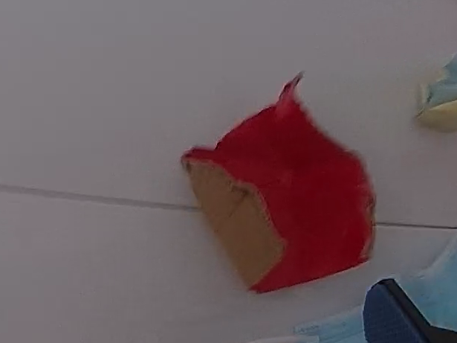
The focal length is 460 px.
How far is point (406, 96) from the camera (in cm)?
25.5
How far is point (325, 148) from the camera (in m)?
0.21
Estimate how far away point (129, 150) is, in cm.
24.7
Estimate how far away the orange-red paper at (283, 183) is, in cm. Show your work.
Real size ≈ 9.0 cm
Opposite edges: (249, 117), (330, 274)
Size in pixels = sqrt((330 - 249)^2 + (274 - 117)^2) = 177 px
Distance from the camera = focal length * real size / size in pixels = 460 * 9.0 / 177 = 23.4 cm
